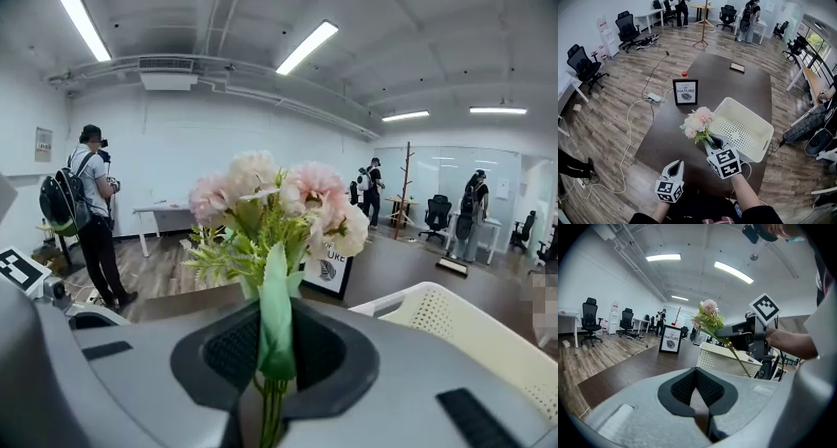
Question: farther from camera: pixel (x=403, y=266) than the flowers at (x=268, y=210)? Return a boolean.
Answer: true

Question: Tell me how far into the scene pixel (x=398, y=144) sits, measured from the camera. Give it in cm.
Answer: roughly 383 centimeters

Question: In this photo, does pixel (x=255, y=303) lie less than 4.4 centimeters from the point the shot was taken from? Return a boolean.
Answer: false

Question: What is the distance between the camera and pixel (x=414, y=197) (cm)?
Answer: roughly 356 centimeters

